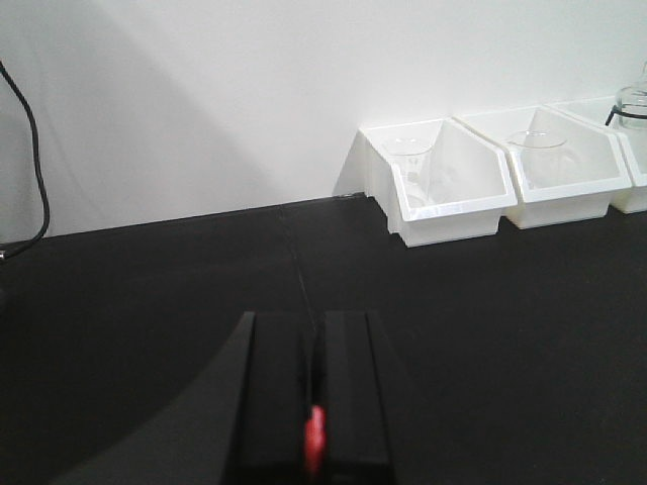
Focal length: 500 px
Measured from the camera, pixel (235,221) is 80.7 centimeters away.
Measured from the camera, pixel (238,147) is 80.2 centimeters away.
Measured from the camera, pixel (186,118) is 77.0 centimeters away.
Measured from the camera, pixel (201,235) is 77.2 centimeters away.
Measured from the camera, pixel (163,197) is 81.8 centimeters away.
